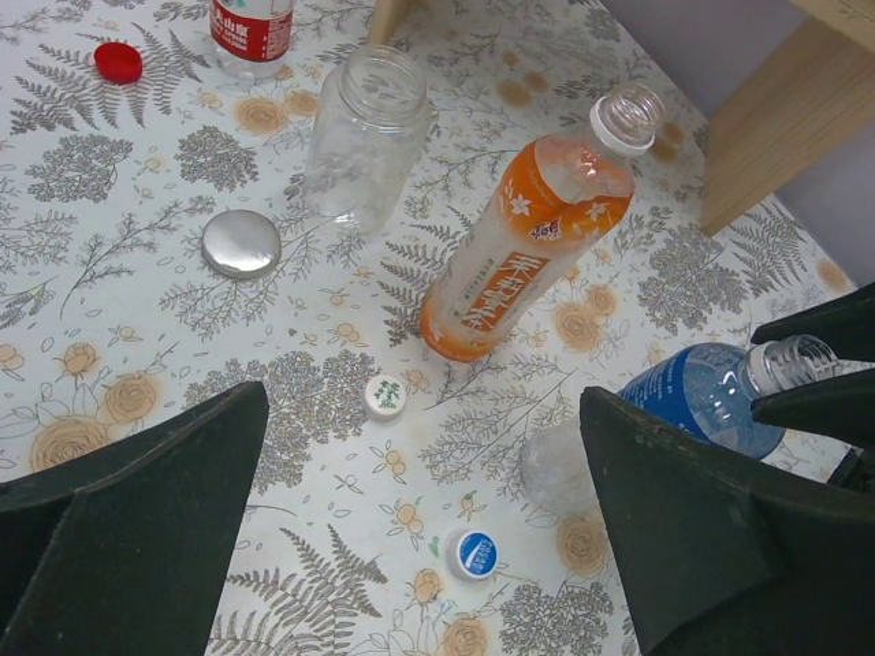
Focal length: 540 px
Input: How far forward along the gripper's pointing direction does the red label seen at (x=256, y=40) sit relative to the gripper's fingertips? Use inches.
Output: approximately 14.0 inches
Input: Is the fingertip distance to the blue-labelled bottle shorter than 5 inches?
Output: no
Input: From the tips of the fingers, how far forward along the approach axis is the red cap seen at (x=116, y=60)? Use inches.
Output: approximately 13.2 inches
Input: From the tips of the fingers, how far forward along the approach axis is the white cap seen at (x=384, y=395)? Use inches.
Output: approximately 4.5 inches
Input: Sideways move to line up with the red cap seen at (x=116, y=60), please. Use inches.
Output: left 9.3 inches
